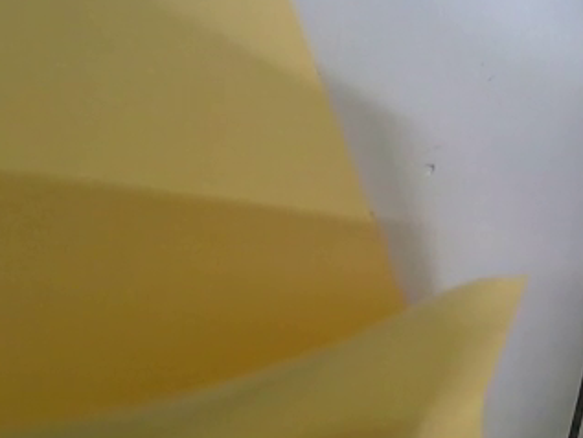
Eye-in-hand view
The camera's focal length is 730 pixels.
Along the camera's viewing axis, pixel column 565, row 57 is 10.2 centimetres out.
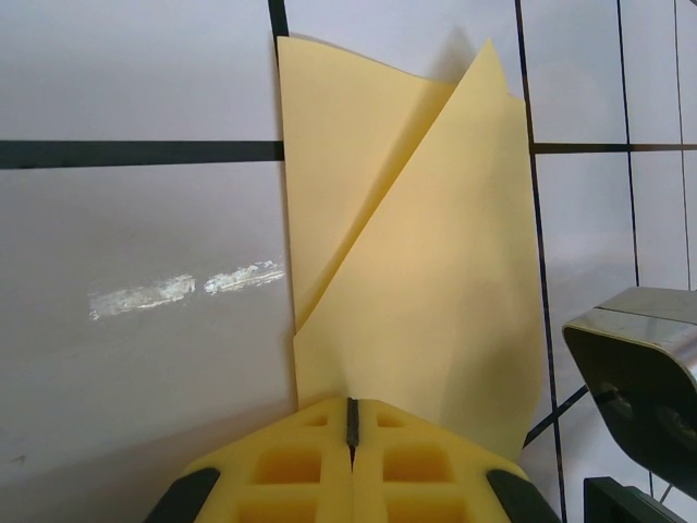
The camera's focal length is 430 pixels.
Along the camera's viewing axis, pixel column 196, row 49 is 7.7 centimetres out.
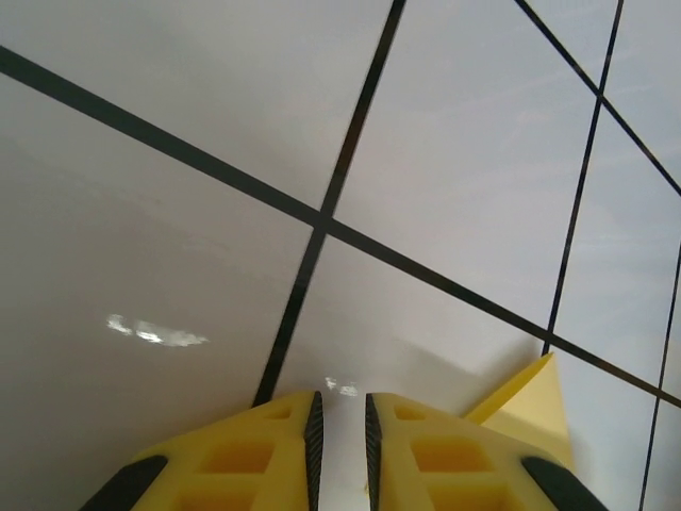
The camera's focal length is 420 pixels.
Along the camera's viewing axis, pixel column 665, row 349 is 20.2 centimetres out.
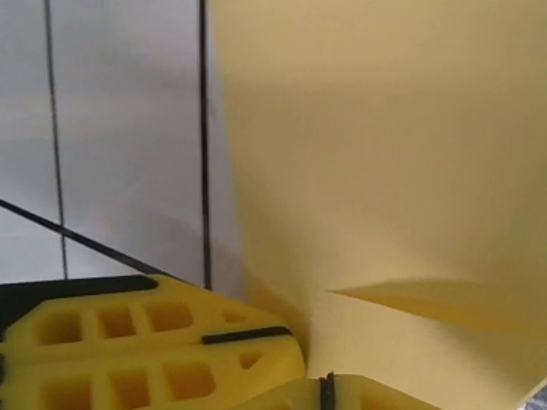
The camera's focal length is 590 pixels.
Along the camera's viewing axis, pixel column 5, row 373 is 12.0 centimetres out.
